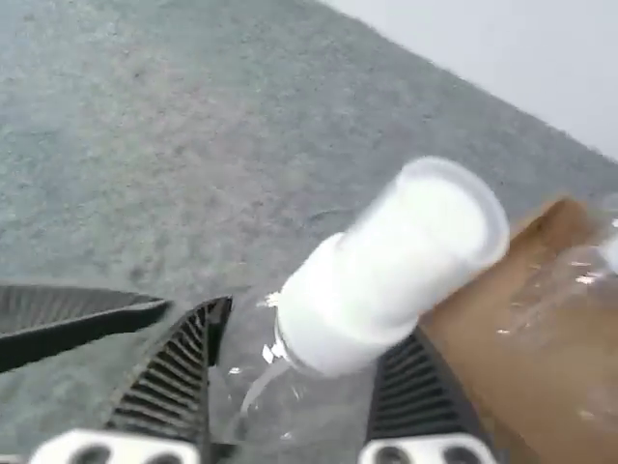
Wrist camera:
88 centimeters: is the cardboard box at (541,319) farther than that from the camera?
Answer: nope
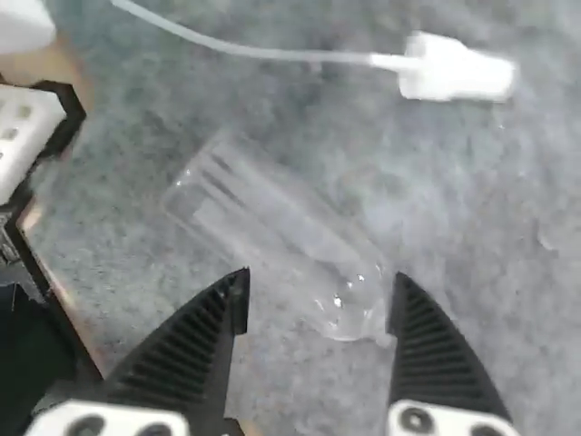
40 centimeters: is the uncapped bottle at (263,222) farther than that from the camera?
Answer: nope
